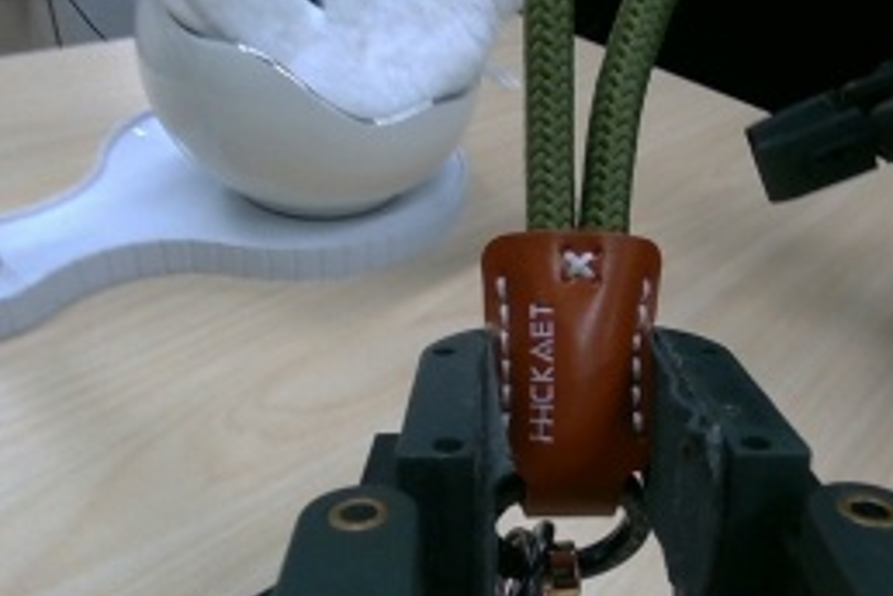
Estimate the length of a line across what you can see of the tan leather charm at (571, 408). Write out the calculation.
Actual span ≈ 3.9 cm
Edge pixels: (571, 233), (571, 514)
Apparent span = 514 - 233 = 281 px
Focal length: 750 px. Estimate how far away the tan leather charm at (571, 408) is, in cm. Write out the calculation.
Distance = focal length × actual span / apparent span = 750 × 3.9 / 281 = 10.4 cm
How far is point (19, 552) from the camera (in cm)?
19.7
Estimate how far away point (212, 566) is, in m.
0.20
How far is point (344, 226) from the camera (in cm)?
31.3
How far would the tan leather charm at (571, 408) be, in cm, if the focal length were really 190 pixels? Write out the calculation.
Distance = focal length × actual span / apparent span = 190 × 3.9 / 281 = 2.6 cm
